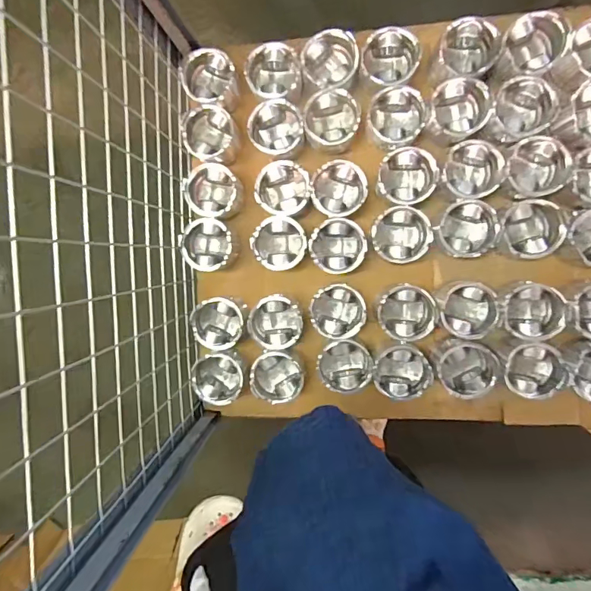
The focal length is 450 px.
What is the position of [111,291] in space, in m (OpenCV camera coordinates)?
(-0.219, -0.005, 0.515)

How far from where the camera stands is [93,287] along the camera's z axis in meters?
0.47

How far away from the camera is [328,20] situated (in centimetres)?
99.7

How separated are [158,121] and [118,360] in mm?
376

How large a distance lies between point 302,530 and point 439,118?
657 mm

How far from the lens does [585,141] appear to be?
73.9 cm

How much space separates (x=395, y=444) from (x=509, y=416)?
0.46m

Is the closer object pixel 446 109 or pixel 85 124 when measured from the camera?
pixel 85 124

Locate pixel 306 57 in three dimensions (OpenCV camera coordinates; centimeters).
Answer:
(1.5, -39.7, 73.9)

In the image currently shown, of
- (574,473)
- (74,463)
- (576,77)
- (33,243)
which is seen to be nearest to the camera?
(33,243)

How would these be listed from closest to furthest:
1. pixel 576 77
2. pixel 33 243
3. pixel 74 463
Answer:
pixel 33 243, pixel 74 463, pixel 576 77

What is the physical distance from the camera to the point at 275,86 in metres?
0.75

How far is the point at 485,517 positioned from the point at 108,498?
3.240 ft

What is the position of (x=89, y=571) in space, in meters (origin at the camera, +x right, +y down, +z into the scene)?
(-0.201, 0.267, 0.430)

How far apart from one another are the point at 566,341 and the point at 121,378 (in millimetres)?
717

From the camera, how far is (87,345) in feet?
1.50

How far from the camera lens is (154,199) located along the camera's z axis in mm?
656

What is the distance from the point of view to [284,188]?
0.79 meters

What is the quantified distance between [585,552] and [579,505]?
10.0cm

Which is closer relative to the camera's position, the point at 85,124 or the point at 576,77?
the point at 85,124

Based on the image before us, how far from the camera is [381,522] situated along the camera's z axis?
443 millimetres

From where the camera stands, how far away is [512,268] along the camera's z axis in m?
0.85

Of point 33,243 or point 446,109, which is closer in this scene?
point 33,243
